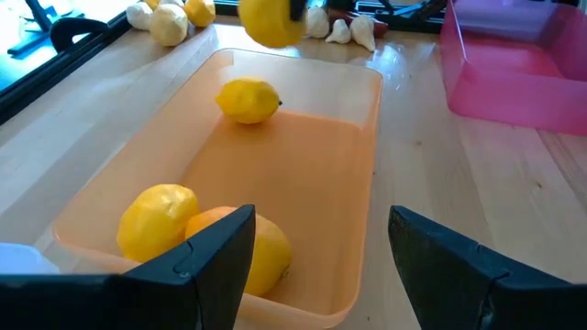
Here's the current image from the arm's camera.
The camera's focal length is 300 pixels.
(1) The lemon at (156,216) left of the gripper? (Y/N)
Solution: Y
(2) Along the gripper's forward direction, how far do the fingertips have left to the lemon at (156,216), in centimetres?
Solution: 7.8 cm
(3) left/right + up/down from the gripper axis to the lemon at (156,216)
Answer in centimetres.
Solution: left: 10.4 cm, down: 4.3 cm
